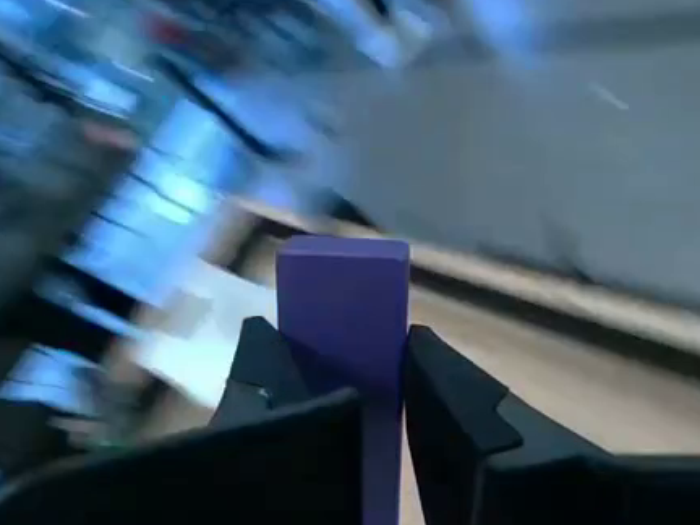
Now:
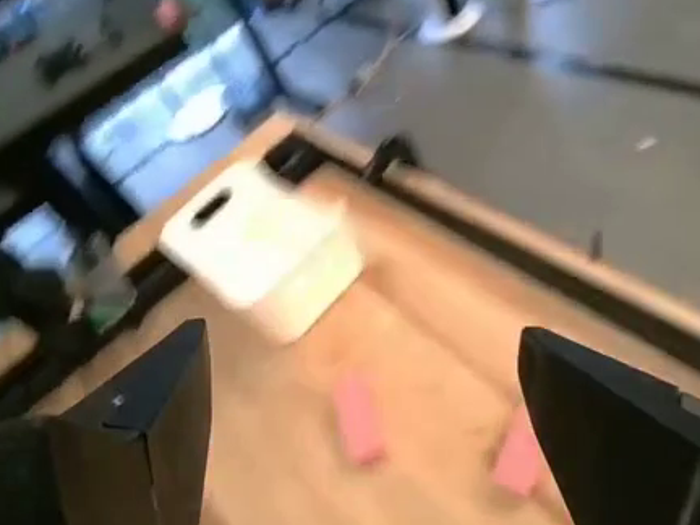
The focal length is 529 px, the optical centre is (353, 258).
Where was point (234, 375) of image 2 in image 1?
hidden
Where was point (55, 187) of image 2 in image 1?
[51, 318]
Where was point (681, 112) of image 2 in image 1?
[634, 52]
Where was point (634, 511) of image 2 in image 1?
on the gripper
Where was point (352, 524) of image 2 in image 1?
out of view
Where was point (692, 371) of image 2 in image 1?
[629, 361]
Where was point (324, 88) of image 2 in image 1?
[293, 130]
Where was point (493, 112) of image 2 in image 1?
[455, 106]
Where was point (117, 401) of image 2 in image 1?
on the gripper
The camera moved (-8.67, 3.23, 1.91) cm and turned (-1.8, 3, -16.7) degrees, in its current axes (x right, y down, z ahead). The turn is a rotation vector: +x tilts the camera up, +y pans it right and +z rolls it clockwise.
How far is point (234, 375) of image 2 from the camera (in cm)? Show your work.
Same point in image 1: hidden, so can't triangulate
Estimated depth: about 51.4 cm
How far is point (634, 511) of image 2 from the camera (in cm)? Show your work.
Same point in image 1: it moves with the camera, so can't triangulate
Estimated depth: about 7.1 cm
